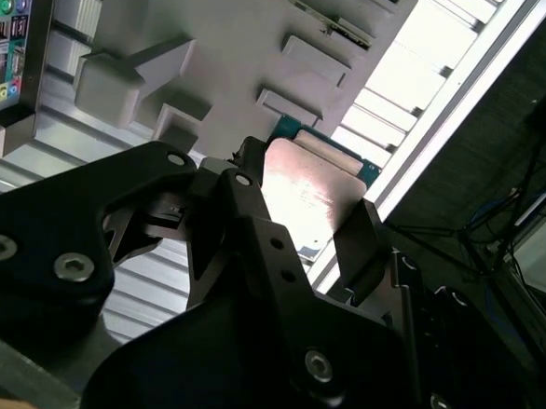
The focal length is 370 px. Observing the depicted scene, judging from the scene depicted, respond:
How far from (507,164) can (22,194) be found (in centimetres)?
144.5

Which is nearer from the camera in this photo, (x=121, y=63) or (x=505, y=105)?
(x=121, y=63)

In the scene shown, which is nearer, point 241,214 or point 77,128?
point 241,214

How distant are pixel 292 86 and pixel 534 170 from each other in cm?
121.9

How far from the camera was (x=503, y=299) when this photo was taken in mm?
960

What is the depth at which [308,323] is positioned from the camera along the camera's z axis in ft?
0.234

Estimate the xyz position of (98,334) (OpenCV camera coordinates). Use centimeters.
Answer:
(-3.2, 2.4, 6.8)

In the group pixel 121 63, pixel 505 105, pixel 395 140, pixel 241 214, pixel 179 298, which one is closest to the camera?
pixel 241 214

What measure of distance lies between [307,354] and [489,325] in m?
0.070

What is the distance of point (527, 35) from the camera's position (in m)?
0.291

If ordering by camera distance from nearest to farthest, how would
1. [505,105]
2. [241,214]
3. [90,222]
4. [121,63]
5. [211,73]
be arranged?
[90,222], [241,214], [121,63], [211,73], [505,105]

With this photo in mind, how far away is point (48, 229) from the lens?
0.232 ft

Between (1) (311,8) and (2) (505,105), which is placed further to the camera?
(2) (505,105)

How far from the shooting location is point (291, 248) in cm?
9.1

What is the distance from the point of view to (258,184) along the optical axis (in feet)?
0.384

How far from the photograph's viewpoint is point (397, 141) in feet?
1.132

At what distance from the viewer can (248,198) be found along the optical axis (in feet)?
0.348

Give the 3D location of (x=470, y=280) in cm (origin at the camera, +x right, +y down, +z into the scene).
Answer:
(79.8, 30.9, 146.4)

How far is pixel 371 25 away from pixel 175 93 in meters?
0.172

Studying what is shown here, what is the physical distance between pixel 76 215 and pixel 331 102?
278 millimetres

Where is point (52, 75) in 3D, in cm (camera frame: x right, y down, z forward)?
(-19.8, -11.5, 33.3)

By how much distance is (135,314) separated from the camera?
1.589ft

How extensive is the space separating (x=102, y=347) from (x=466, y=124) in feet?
4.318
